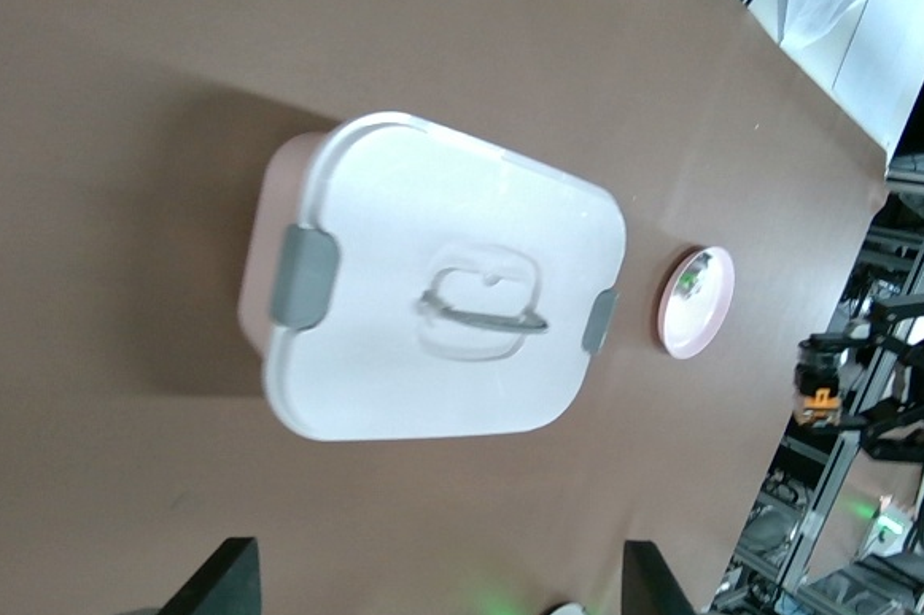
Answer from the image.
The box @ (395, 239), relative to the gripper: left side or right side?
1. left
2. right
1
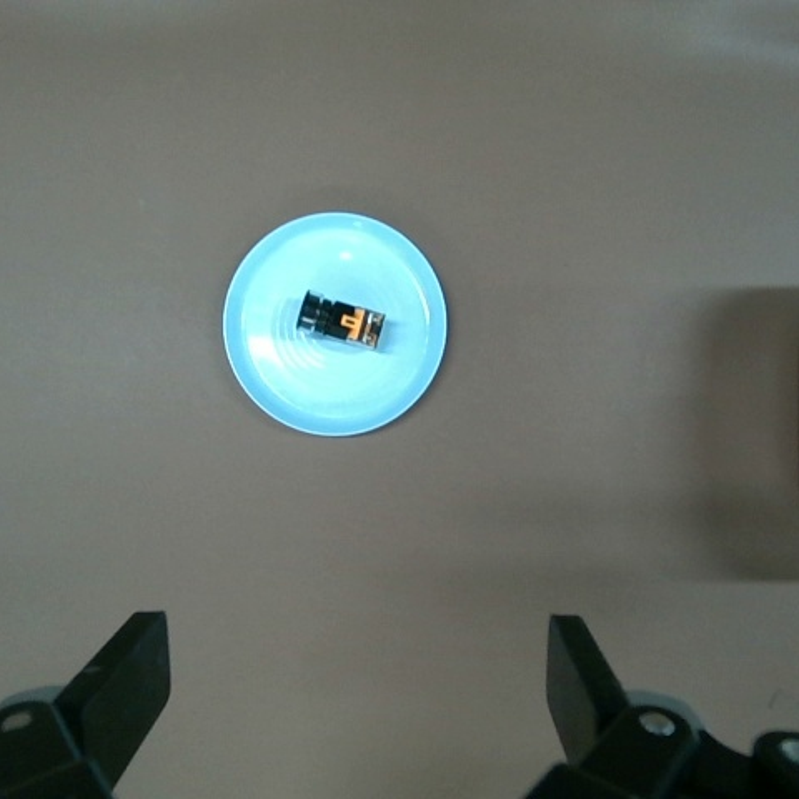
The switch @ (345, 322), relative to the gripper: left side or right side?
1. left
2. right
1
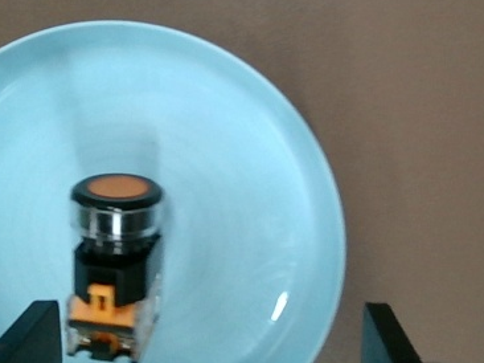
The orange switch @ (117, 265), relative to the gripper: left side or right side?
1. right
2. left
2
